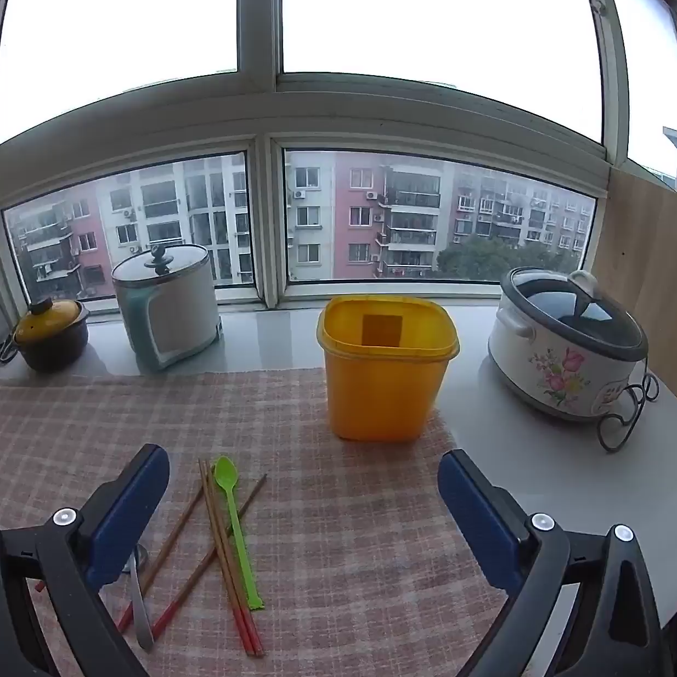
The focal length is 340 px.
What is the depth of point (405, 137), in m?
0.489
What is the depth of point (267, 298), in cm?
67.3
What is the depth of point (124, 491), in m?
0.078
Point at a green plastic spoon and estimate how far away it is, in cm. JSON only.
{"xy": [226, 473], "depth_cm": 34.7}
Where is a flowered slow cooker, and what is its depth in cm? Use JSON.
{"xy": [567, 349], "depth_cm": 32.7}
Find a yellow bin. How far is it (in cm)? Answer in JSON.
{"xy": [387, 349], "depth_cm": 30.3}
